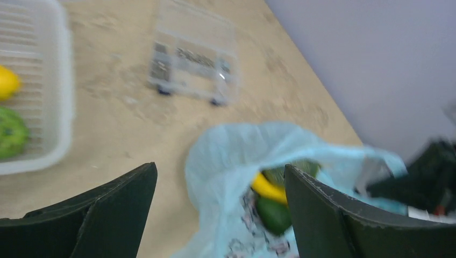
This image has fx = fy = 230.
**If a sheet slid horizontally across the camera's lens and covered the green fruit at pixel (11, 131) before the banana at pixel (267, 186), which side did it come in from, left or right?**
left

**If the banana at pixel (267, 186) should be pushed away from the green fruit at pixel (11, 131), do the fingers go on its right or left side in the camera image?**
left

